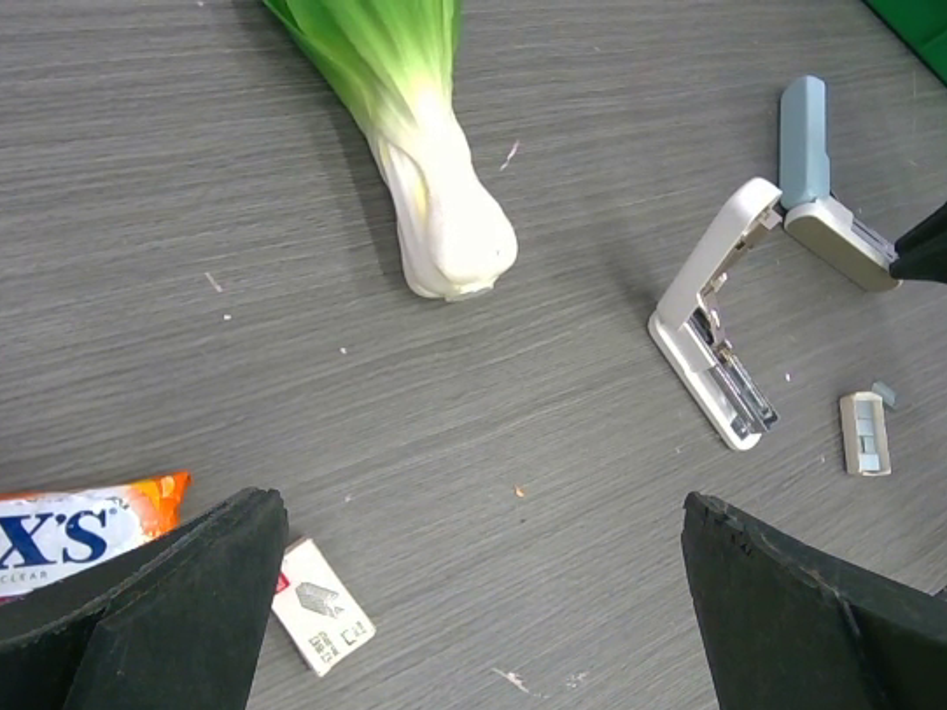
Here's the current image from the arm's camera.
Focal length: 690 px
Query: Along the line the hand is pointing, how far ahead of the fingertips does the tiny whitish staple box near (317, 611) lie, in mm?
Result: 49 mm.
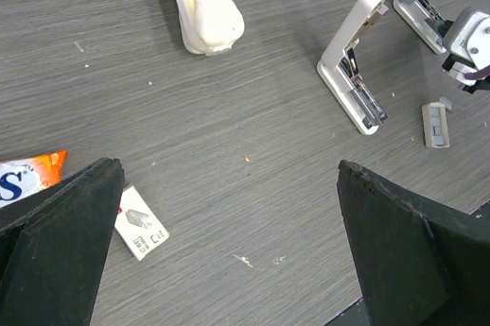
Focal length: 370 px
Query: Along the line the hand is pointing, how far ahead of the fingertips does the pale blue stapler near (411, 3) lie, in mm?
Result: 338 mm.
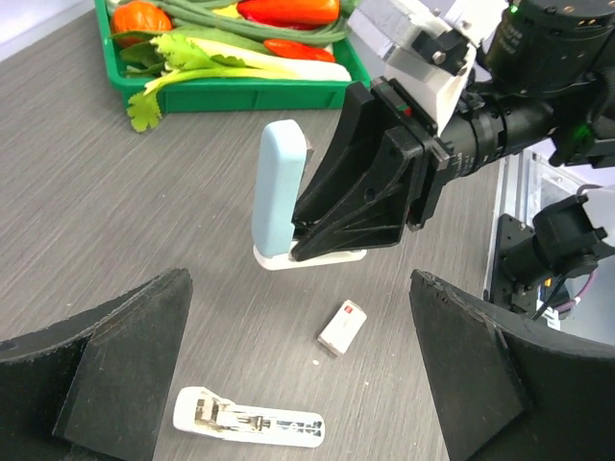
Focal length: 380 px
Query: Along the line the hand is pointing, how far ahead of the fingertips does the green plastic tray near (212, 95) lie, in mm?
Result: 380 mm.
